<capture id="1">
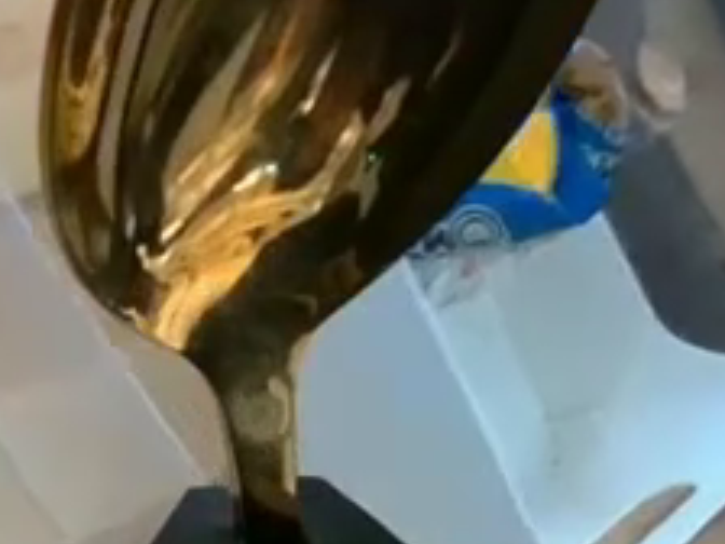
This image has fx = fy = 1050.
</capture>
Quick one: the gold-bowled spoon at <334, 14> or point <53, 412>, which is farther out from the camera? Of point <53, 412> and the gold-bowled spoon at <334, 14>, the one farther from the camera is point <53, 412>.
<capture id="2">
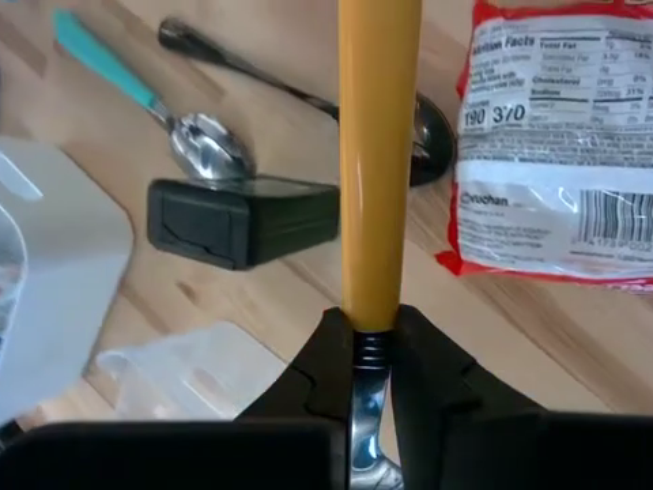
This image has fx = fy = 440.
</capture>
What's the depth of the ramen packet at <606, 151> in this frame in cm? From where the picture was taken, the ramen packet at <606, 151> is about 14.4 centimeters away.
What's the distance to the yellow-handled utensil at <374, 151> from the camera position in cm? The range from the camera to the yellow-handled utensil at <374, 151> is 9.1 centimeters.
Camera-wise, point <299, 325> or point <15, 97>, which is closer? Comparing point <299, 325> and point <15, 97>, the smaller distance from the camera belongs to point <299, 325>.
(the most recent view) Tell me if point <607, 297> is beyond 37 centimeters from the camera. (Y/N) N
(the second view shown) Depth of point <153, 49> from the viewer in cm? From the look of it, point <153, 49> is 28.1 centimeters from the camera.
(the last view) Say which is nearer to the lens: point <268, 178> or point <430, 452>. Of point <268, 178> and point <430, 452>, the one in front from the camera's view is point <430, 452>.
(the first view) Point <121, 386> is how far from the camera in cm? From the look of it, point <121, 386> is 29.4 centimeters from the camera.
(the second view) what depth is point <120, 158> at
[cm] The distance from the camera to point <120, 158> is 31.1 centimeters.
